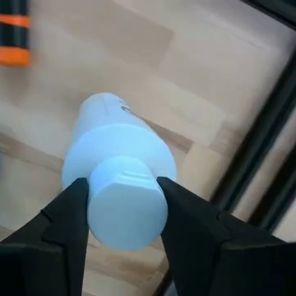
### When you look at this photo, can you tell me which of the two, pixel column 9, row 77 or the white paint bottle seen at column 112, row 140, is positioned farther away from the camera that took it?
Pixel column 9, row 77

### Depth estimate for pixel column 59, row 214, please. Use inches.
Around 2.7 in

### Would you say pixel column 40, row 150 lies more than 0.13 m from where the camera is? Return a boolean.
True

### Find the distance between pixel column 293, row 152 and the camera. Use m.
Around 0.313 m

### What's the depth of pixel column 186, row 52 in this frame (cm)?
Around 27.2 cm

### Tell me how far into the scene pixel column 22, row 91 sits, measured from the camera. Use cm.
Around 25.1 cm

